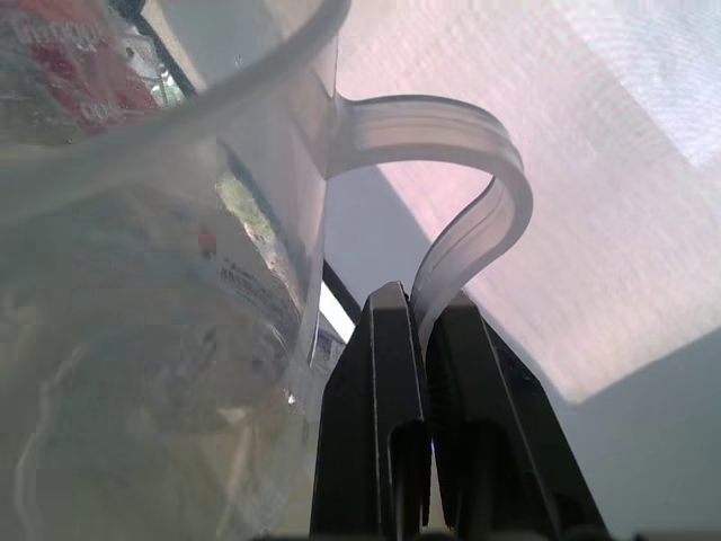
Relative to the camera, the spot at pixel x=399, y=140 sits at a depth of 7.4 cm.
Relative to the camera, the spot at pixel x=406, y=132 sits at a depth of 7.3 cm.
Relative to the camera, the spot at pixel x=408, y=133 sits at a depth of 7.3 cm.
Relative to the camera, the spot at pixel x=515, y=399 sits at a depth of 6.4 cm.
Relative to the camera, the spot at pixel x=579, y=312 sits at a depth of 49.3 cm.
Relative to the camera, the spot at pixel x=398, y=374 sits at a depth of 6.8 cm.
